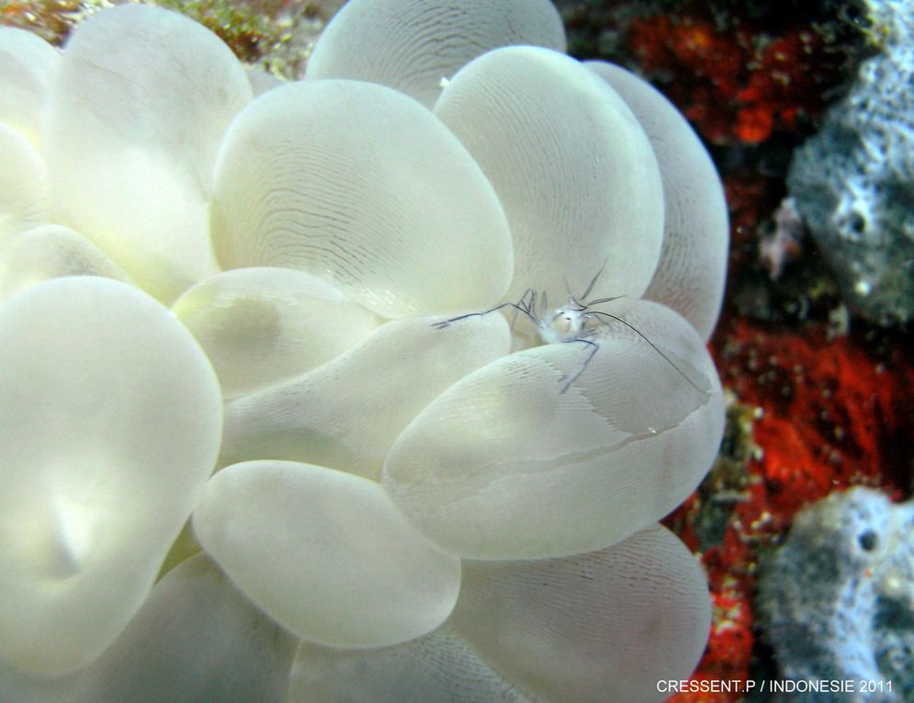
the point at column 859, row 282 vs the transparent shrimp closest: The transparent shrimp.
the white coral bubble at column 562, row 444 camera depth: 5.9 centimetres.
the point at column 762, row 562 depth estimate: 9.4 centimetres.
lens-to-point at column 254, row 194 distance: 6.4 centimetres.
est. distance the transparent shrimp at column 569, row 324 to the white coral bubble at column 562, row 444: 1.3 centimetres.
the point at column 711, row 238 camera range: 7.5 centimetres.
